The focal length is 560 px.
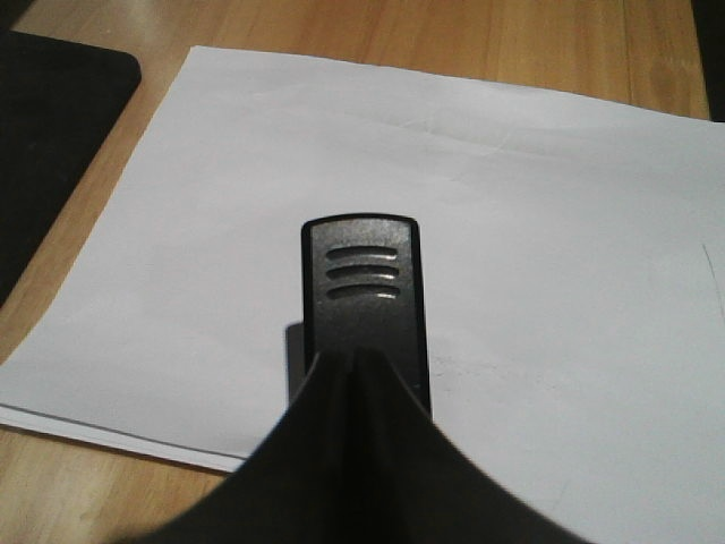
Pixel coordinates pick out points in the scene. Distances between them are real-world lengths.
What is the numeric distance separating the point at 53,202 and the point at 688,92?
1.071 feet

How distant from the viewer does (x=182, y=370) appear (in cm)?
22.5

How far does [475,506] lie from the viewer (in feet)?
0.211

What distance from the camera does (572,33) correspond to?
1.084 feet

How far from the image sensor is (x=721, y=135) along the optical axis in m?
0.285

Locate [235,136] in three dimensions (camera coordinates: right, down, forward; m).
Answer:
(-0.060, -0.059, 0.293)

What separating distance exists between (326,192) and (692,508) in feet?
0.625

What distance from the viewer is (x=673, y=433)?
8.14 inches

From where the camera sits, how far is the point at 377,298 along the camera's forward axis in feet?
0.517

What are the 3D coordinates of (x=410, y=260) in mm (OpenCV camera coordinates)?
(18, 3, 162)

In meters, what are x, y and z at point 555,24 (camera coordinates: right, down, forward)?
(0.123, -0.134, 0.335)

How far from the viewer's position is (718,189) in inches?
10.40

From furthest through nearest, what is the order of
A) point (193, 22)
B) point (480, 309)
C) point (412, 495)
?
point (193, 22)
point (480, 309)
point (412, 495)

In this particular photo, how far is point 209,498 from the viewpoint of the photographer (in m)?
0.066

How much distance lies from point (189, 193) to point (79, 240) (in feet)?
0.175

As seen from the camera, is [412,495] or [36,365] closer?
[412,495]

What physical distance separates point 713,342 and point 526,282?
0.245 feet

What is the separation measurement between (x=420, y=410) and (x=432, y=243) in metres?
0.167

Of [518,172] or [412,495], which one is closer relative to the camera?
[412,495]

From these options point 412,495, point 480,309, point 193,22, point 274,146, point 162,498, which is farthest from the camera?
point 193,22

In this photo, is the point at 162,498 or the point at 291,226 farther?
the point at 291,226

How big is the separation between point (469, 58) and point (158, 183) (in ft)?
0.606

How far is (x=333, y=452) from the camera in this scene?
0.078 m
